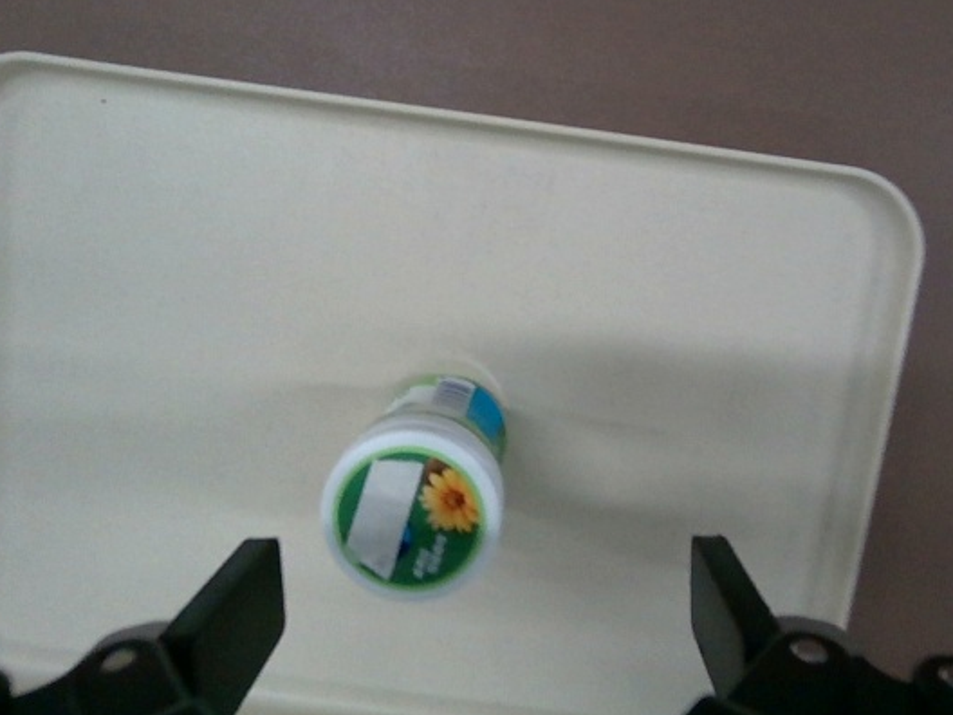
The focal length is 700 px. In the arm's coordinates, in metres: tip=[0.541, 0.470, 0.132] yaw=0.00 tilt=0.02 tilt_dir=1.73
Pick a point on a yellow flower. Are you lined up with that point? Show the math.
Yellow flower: at (446, 495)
Where the gripper would land: (513, 394)
Error right in the picture ~ -0.017 m
Error up in the picture ~ -0.009 m
Picture right, in the arm's axes = (cos(yaw), sin(yaw)) = (cos(0.00), sin(0.00)) = (1.000, 0.000)
Picture up, in the arm's axes = (-sin(yaw), cos(yaw)) = (0.000, 1.000)
Move = error right * picture right + error up * picture up = -0.017 * (1.000, 0.000) + (-0.009) * (0.000, 1.000) = (-0.017, -0.009) m
Target = tip + move = (0.541, 0.470) + (-0.017, -0.009) = (0.524, 0.461) m
Length of the move = sqrt((-0.017)**2 + (-0.009)**2) = 0.019 m
Lined up (within 0.02 m)? 0.019 < 0.02, so yes
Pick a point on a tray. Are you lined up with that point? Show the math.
Tray: at (206, 269)
Where the gripper would land: (513, 394)
Error right in the picture ~ -0.124 m
Error up in the picture ~ 0.055 m
Picture right, in the arm's axes = (cos(yaw), sin(yaw)) = (cos(0.00), sin(0.00)) = (1.000, 0.000)
Picture up, in the arm's axes = (-sin(yaw), cos(yaw)) = (0.000, 1.000)
Move = error right * picture right + error up * picture up = -0.124 * (1.000, 0.000) + 0.055 * (0.000, 1.000) = (-0.124, 0.055) m
Target = tip + move = (0.541, 0.470) + (-0.124, 0.055) = (0.417, 0.525) m
Length of the move = sqrt((-0.124)**2 + 0.055**2) = 0.136 m
Lined up (within 0.02 m)? 0.136 >= 0.02, so no
